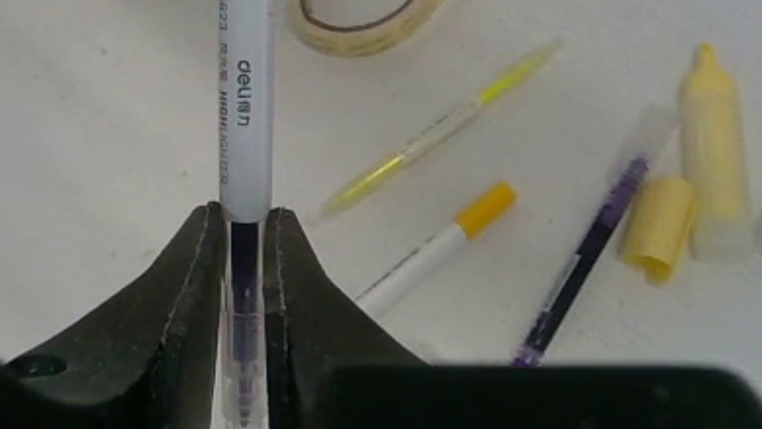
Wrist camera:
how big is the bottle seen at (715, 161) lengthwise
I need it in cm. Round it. roughly 10 centimetres
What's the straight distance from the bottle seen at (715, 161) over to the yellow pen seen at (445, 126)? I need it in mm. roughly 119 millimetres
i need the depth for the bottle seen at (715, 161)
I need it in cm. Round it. roughly 33 centimetres
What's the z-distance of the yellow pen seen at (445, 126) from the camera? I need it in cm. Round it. roughly 37 centimetres
